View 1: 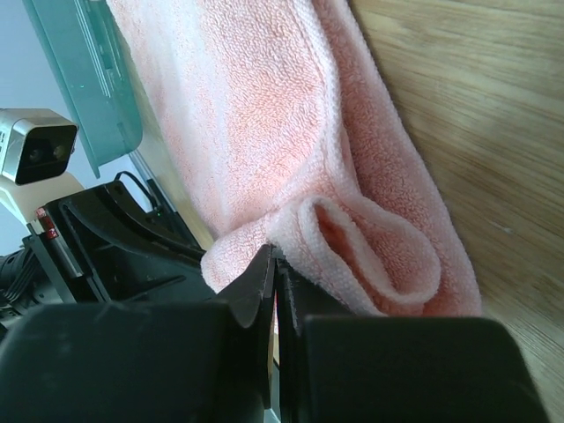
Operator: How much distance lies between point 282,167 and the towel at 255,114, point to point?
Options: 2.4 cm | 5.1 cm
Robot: 2.4 cm
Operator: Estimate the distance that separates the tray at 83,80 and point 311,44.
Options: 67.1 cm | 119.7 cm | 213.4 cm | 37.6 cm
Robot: 37.6 cm
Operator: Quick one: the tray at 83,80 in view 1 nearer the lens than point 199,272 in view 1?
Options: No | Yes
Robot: No
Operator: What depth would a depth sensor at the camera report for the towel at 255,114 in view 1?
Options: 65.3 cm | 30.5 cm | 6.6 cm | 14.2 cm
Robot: 14.2 cm
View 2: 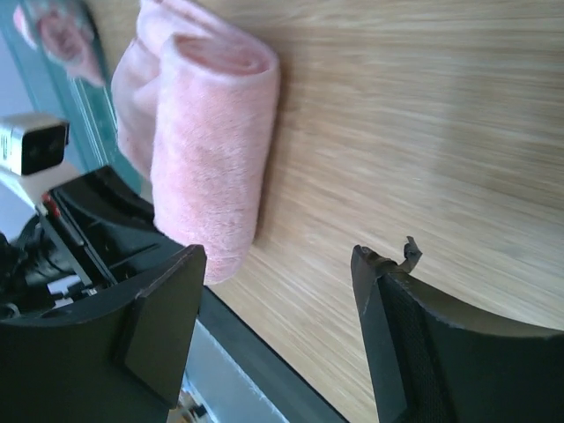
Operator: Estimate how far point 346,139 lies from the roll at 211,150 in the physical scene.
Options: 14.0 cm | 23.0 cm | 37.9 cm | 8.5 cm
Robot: 8.5 cm
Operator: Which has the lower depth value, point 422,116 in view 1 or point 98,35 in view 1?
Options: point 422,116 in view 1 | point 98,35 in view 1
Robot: point 422,116 in view 1
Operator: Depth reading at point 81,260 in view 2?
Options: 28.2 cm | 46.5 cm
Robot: 28.2 cm
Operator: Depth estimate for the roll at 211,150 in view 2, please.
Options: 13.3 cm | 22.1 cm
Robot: 22.1 cm
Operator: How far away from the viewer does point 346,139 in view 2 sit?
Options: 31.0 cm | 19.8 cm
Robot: 19.8 cm
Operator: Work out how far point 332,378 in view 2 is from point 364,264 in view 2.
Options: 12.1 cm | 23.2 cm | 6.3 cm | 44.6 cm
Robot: 23.2 cm
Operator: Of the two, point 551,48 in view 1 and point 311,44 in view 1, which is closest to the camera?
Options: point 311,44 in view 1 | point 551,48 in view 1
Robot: point 551,48 in view 1
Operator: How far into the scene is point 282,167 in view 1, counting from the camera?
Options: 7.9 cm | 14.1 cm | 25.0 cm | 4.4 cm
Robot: 14.1 cm
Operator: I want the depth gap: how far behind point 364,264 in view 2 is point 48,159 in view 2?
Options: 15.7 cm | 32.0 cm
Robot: 15.7 cm
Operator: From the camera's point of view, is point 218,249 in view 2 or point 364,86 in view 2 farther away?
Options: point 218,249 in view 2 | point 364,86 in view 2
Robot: point 218,249 in view 2
